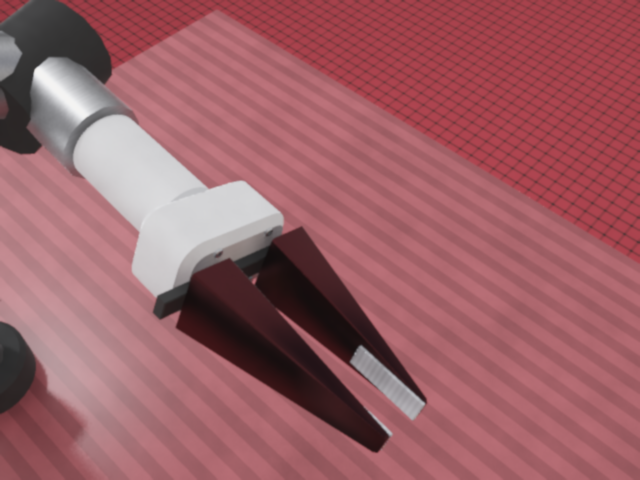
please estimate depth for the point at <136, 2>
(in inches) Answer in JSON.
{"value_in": 98.7}
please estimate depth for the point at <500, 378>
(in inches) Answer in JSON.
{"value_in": 24.1}
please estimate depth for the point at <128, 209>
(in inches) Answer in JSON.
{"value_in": 13.6}
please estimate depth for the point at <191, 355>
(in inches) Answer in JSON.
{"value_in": 24.5}
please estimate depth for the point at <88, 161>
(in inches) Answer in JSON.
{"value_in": 14.0}
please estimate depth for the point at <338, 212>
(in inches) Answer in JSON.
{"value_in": 28.6}
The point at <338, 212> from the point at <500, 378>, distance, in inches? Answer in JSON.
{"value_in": 9.4}
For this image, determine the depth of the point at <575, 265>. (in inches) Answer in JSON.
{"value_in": 27.1}
